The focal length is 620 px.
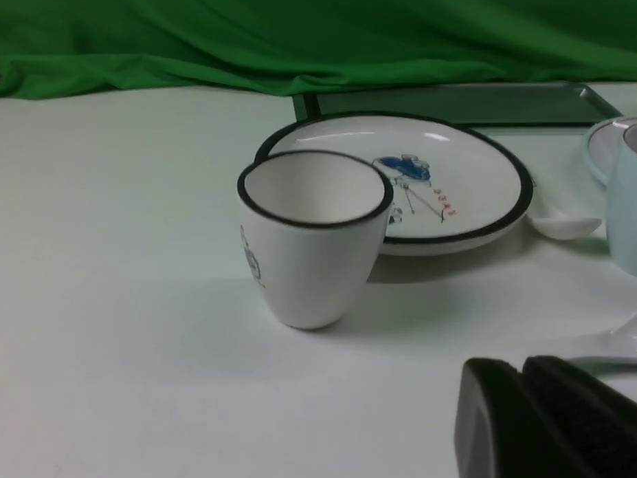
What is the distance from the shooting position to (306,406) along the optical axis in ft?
0.938

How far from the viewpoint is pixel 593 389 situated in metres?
0.104

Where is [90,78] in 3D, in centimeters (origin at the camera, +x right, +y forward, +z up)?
(-21.0, 56.3, 14.8)

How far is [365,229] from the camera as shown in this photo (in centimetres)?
28.1

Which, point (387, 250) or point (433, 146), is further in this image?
point (433, 146)

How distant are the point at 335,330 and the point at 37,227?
204mm

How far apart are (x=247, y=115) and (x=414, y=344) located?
29.9 centimetres

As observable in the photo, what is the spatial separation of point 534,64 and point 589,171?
18.2cm

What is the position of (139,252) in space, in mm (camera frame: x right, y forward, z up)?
(-109, 372, -8)

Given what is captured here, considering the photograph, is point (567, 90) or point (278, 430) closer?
point (278, 430)

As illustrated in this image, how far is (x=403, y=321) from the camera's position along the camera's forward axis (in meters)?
0.339

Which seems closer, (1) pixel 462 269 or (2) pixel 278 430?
(2) pixel 278 430

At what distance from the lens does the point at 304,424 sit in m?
0.278

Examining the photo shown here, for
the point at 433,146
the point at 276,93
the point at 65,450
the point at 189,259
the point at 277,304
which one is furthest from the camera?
the point at 276,93

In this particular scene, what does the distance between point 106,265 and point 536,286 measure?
25.3cm

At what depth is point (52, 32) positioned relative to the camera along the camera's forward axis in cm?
57.6

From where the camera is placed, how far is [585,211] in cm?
44.9

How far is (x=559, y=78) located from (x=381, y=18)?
196 millimetres

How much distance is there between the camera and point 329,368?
12.07 inches

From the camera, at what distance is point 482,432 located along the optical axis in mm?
103

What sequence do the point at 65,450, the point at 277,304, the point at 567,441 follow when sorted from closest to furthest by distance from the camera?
the point at 567,441, the point at 65,450, the point at 277,304

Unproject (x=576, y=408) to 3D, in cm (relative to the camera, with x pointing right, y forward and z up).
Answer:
(4.0, 9.9, -2.6)

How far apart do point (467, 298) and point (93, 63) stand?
0.408 metres
